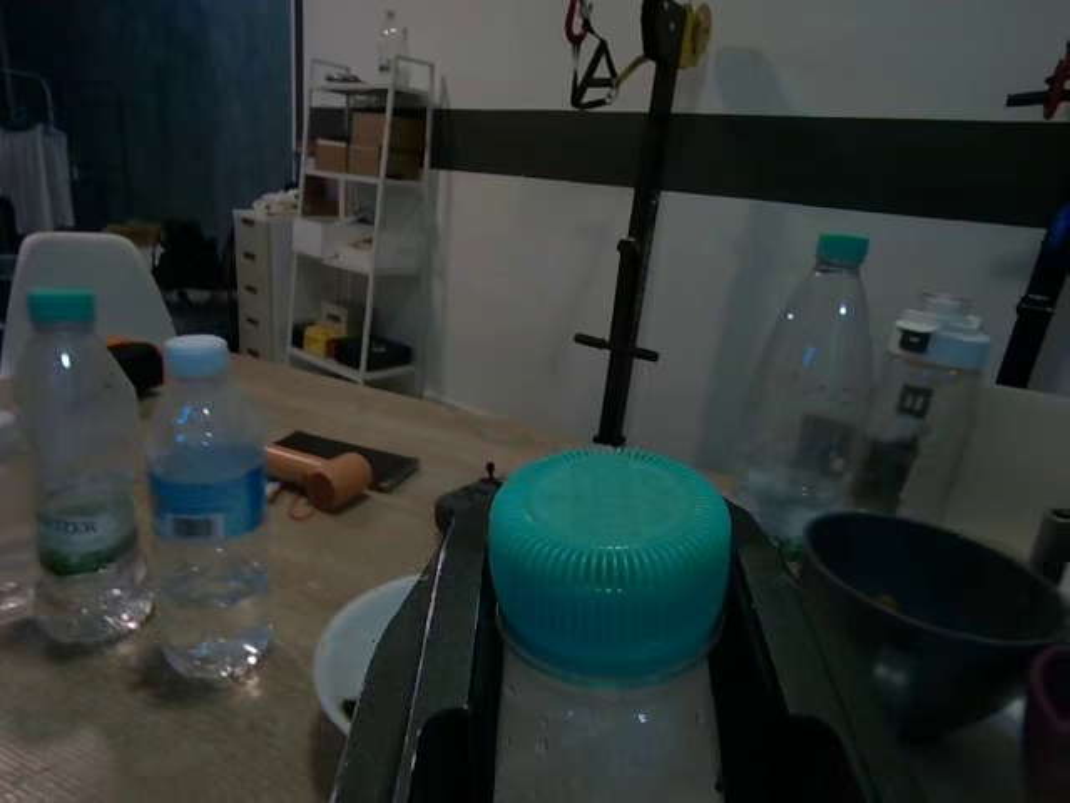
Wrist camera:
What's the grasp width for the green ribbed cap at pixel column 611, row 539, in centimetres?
around 2.6 centimetres
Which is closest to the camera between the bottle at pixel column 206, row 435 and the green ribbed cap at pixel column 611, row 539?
the green ribbed cap
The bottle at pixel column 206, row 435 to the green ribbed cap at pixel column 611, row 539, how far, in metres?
around 0.319 metres
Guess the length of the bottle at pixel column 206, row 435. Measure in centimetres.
around 18.8 centimetres
